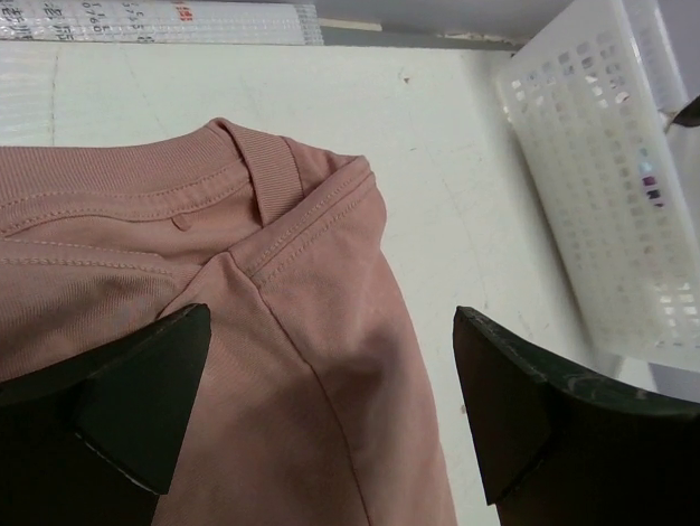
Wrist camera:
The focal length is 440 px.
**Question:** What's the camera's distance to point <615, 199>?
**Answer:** Approximately 33.6 cm

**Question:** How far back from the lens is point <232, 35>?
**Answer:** Approximately 19.3 cm

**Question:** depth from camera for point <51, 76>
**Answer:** Approximately 13.6 cm

